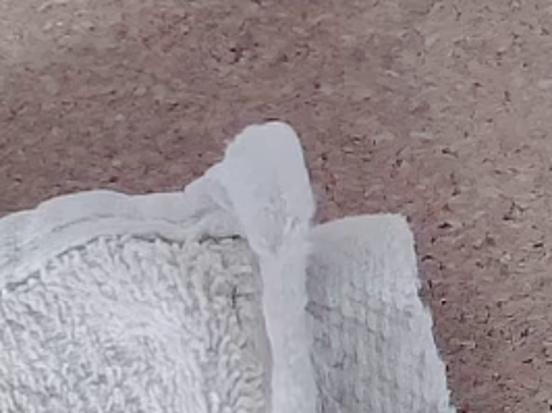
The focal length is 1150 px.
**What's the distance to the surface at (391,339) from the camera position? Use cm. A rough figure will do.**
around 15cm

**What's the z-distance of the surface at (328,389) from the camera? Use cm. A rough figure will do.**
around 15cm

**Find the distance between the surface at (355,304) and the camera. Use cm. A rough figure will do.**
around 15cm

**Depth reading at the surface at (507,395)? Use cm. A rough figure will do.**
around 15cm

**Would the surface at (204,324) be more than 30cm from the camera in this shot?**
no

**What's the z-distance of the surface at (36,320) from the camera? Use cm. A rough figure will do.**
around 16cm

